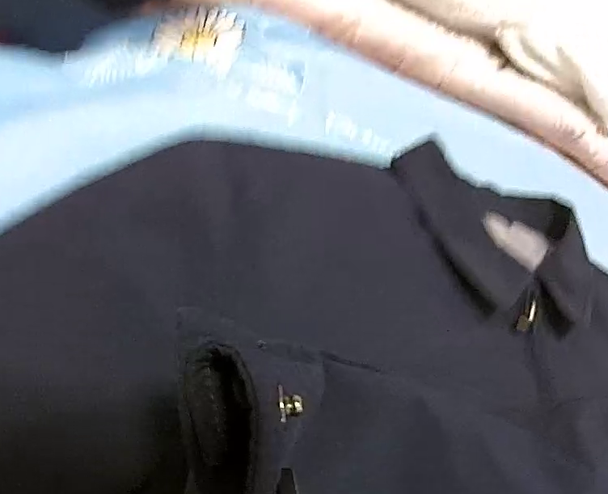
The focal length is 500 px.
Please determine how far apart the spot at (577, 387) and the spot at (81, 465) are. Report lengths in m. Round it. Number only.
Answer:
0.26
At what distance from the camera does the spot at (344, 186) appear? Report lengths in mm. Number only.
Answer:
277
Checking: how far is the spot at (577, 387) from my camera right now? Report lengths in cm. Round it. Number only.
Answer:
25
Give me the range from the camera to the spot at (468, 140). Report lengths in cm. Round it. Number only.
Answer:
43
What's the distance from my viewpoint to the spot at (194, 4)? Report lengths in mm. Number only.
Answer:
392
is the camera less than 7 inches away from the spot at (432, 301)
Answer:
No
